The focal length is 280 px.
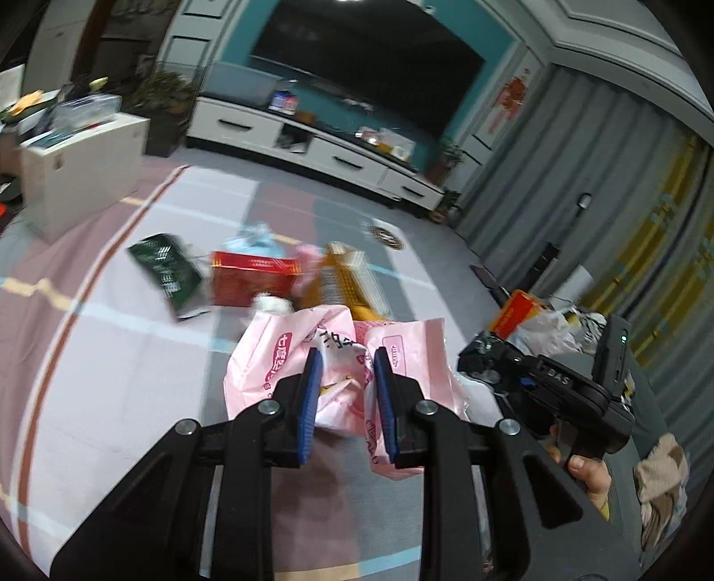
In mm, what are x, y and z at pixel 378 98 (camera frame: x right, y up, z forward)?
(246, 1439, 1739)

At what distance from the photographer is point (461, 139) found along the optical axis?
7.038ft

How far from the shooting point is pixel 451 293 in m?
1.58

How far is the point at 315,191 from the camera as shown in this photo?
1746 millimetres

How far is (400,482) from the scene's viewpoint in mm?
208

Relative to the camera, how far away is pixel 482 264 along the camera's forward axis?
7.972 feet

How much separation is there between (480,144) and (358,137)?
1.28 metres

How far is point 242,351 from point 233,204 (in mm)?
348

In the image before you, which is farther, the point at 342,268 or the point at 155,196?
the point at 155,196

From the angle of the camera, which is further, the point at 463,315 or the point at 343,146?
the point at 343,146

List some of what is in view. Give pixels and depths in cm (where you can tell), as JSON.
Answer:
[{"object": "green foil bag", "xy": [168, 273], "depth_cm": 23.4}, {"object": "white box", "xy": [85, 170]}, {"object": "crumpled pink wrapper", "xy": [268, 358], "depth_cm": 14.2}, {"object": "yellow bag", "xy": [348, 277]}, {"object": "red box", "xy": [252, 282], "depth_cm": 26.0}]

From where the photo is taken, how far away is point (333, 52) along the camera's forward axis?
141.9 centimetres

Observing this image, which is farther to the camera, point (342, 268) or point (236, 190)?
point (236, 190)

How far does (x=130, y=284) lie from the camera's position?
0.730 feet

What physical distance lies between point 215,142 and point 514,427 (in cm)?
199.0

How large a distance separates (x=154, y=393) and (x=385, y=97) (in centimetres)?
225.0

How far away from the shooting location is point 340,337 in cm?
13.3

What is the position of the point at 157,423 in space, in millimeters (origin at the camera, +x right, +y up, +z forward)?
(-146, -106, 154)
